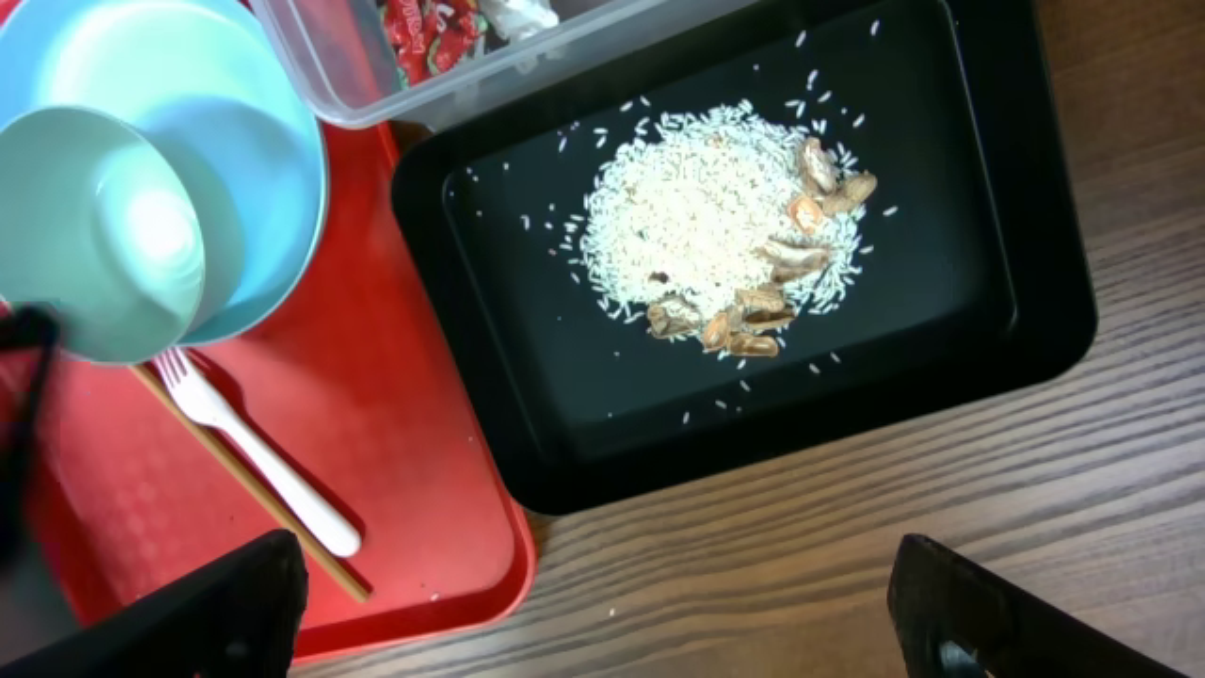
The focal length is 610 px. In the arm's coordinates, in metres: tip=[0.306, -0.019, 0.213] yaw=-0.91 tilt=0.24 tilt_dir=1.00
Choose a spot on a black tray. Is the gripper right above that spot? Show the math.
Black tray: pixel (1017, 283)
Going straight down, the gripper lands at: (635, 322)
Offset right in the picture ~ 0.178 m
Offset up in the picture ~ 0.022 m
Picture right, in the arm's axes = (cos(yaw), sin(yaw)) = (cos(-0.91), sin(-0.91)) = (0.614, -0.790)
Picture up, in the arm's axes = (-sin(yaw), cos(yaw)) = (0.790, 0.614)
Move = offset right * picture right + offset up * picture up = 0.178 * (0.614, -0.790) + 0.022 * (0.790, 0.614) = (0.127, -0.127) m
Target = tip + move = (0.306, -0.019) + (0.127, -0.127) = (0.433, -0.146) m
Length of the move = sqrt(0.127**2 + (-0.127)**2) = 0.180 m
Lined up (within 0.02 m)? 0.180 >= 0.02, so no
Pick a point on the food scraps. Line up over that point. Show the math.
Food scraps: pixel (725, 234)
Going straight down, the gripper lands at: (635, 322)
Offset right in the picture ~ 0.043 m
Offset up in the picture ~ 0.044 m
Picture right, in the arm's axes = (cos(yaw), sin(yaw)) = (cos(-0.91), sin(-0.91)) = (0.614, -0.790)
Picture up, in the arm's axes = (-sin(yaw), cos(yaw)) = (0.790, 0.614)
Move = offset right * picture right + offset up * picture up = 0.043 * (0.614, -0.790) + 0.044 * (0.790, 0.614) = (0.061, -0.007) m
Target = tip + move = (0.306, -0.019) + (0.061, -0.007) = (0.367, -0.026) m
Length of the move = sqrt(0.061**2 + (-0.007)**2) = 0.061 m
Lined up before moving (within 0.02 m)? 0.061 >= 0.02, so no
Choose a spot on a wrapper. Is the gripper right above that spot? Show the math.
Wrapper: pixel (435, 29)
Going straight down, the gripper lands at: (635, 322)
Offset right in the picture ~ -0.084 m
Offset up in the picture ~ 0.130 m
Picture right, in the arm's axes = (cos(yaw), sin(yaw)) = (cos(-0.91), sin(-0.91)) = (0.614, -0.790)
Picture up, in the arm's axes = (-sin(yaw), cos(yaw)) = (0.790, 0.614)
Move = offset right * picture right + offset up * picture up = -0.084 * (0.614, -0.790) + 0.130 * (0.790, 0.614) = (0.051, 0.146) m
Target = tip + move = (0.306, -0.019) + (0.051, 0.146) = (0.357, 0.127) m
Length of the move = sqrt(0.051**2 + 0.146**2) = 0.155 m
Lined up (within 0.02 m)? 0.155 >= 0.02, so no
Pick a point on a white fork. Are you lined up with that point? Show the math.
White fork: pixel (266, 462)
Going straight down, the gripper lands at: (635, 322)
Offset right in the picture ~ -0.208 m
Offset up in the picture ~ -0.085 m
Picture right, in the arm's axes = (cos(yaw), sin(yaw)) = (cos(-0.91), sin(-0.91)) = (0.614, -0.790)
Picture up, in the arm's axes = (-sin(yaw), cos(yaw)) = (0.790, 0.614)
Move = offset right * picture right + offset up * picture up = -0.208 * (0.614, -0.790) + (-0.085) * (0.790, 0.614) = (-0.195, 0.112) m
Target = tip + move = (0.306, -0.019) + (-0.195, 0.112) = (0.111, 0.093) m
Length of the move = sqrt((-0.195)**2 + 0.112**2) = 0.225 m
Lined up (within 0.02 m)? 0.225 >= 0.02, so no
